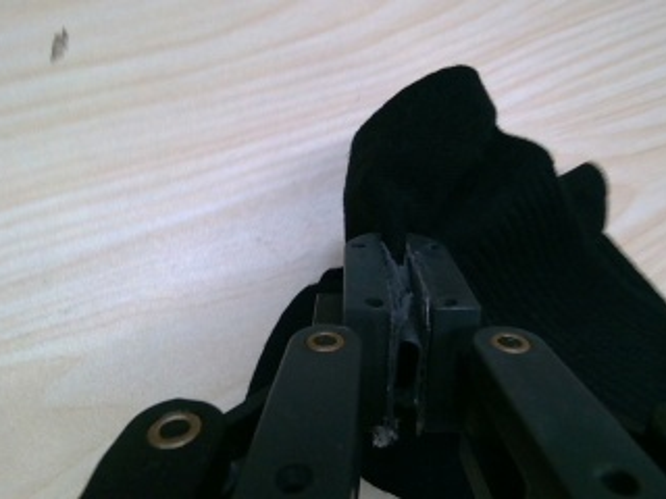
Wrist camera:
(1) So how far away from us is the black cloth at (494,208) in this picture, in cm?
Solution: Roughly 14.5 centimetres from the viewpoint.
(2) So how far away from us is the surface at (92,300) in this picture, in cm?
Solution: Depth: 14.9 centimetres.
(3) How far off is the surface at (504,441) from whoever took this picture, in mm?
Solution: I'd say 61 millimetres.
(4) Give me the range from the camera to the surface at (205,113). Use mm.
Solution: It's about 175 millimetres away.
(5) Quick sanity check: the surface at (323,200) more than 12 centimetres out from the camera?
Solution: Yes.
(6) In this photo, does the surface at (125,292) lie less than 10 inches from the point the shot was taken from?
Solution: Yes.
